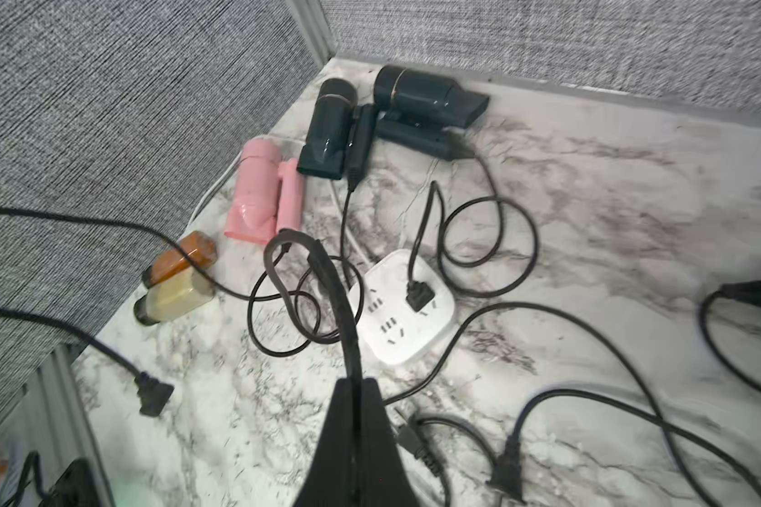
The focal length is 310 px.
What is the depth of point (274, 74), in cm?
67.0
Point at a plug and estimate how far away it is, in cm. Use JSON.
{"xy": [155, 392], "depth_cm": 41.5}
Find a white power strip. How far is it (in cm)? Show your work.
Location: (400, 331)
Edges: (368, 271), (431, 344)
Span in the image = sqrt((431 - 368)^2 + (344 - 271)^2) = 96 px
Physical span: about 10.2 cm
Depth = focal length * physical span / span in the image = 310 * 10.2 / 96 = 32.9 cm
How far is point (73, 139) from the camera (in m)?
0.46
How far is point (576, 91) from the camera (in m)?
0.42
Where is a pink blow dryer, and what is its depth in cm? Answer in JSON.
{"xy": [264, 212], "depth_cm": 45.5}
